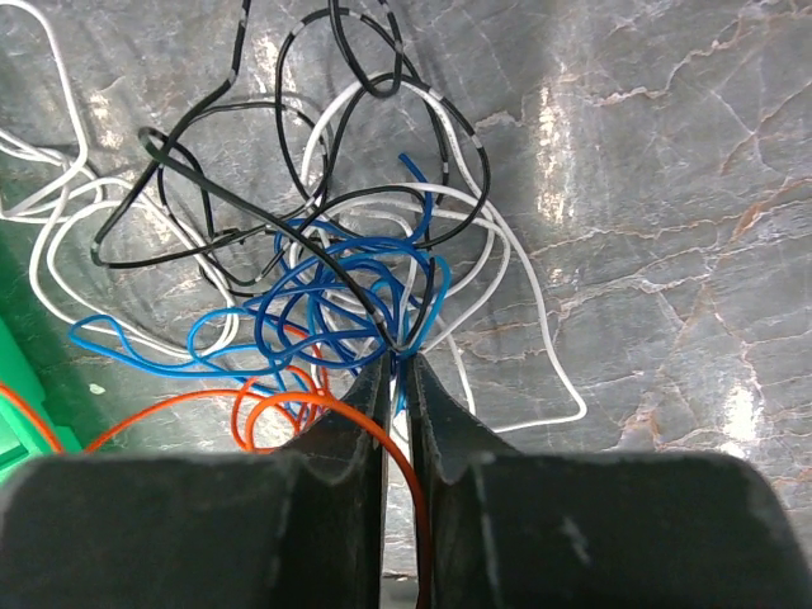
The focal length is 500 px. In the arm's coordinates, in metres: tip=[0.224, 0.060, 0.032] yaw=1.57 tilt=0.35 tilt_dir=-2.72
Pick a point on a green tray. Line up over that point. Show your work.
Green tray: at (20, 443)
Where the gripper would land: (398, 356)
Gap right in the picture ≈ -0.140 m
Gap up in the picture ≈ -0.046 m
Picture right, in the arm's axes = (cos(yaw), sin(yaw)) = (cos(1.57), sin(1.57)) = (0.001, 1.000)
Picture up, in the arm's axes = (-sin(yaw), cos(yaw)) = (-1.000, 0.001)
Move = gap right × picture right + gap up × picture up = -0.140 × (0.001, 1.000) + (-0.046) × (-1.000, 0.001) = (0.046, -0.140) m
New position = tip + move = (0.224, 0.060) + (0.046, -0.140) = (0.270, -0.080) m
Distance to move = √(0.046² + (-0.140)²) = 0.147 m
Already lined up (within 0.02 m)? 0.147 ≥ 0.02, so no
